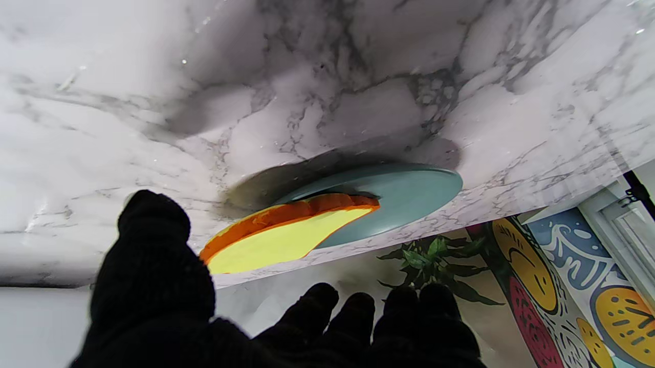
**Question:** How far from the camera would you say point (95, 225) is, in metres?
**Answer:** 0.181 m

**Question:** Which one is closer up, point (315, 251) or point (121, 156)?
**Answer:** point (121, 156)

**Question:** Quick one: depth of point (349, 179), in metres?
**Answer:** 0.165 m

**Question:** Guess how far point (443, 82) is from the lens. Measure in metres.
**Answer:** 0.129 m

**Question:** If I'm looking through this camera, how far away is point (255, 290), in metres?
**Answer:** 0.872 m

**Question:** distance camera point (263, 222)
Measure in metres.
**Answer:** 0.157 m

